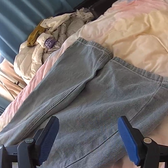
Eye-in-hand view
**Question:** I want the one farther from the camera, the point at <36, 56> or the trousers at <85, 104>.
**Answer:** The point at <36, 56>

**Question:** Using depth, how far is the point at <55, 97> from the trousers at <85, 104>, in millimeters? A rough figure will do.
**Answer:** 104 millimeters

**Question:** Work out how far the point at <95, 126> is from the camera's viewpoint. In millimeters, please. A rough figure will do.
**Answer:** 222 millimeters

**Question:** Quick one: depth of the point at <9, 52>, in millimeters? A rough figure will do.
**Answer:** 1190 millimeters

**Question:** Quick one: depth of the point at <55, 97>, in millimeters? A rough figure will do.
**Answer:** 339 millimeters

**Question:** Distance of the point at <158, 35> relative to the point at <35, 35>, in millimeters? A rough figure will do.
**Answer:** 992 millimeters

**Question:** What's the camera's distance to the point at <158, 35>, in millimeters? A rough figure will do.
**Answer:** 254 millimeters

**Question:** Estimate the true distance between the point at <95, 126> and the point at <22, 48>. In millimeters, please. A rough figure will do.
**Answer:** 1343 millimeters

